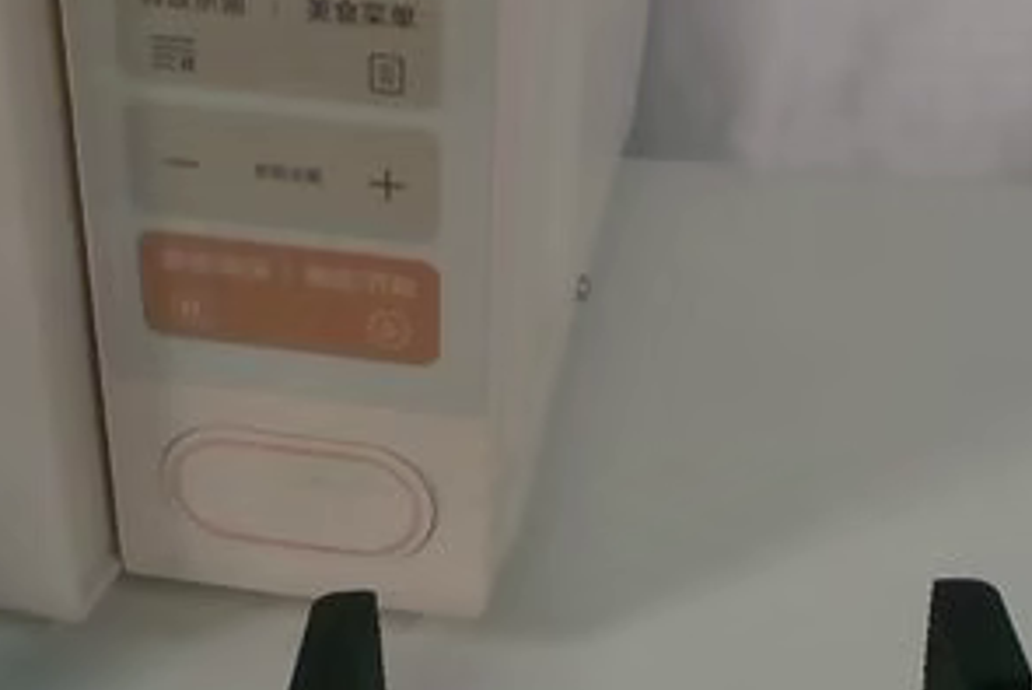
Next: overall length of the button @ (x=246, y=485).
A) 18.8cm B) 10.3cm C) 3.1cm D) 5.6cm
D
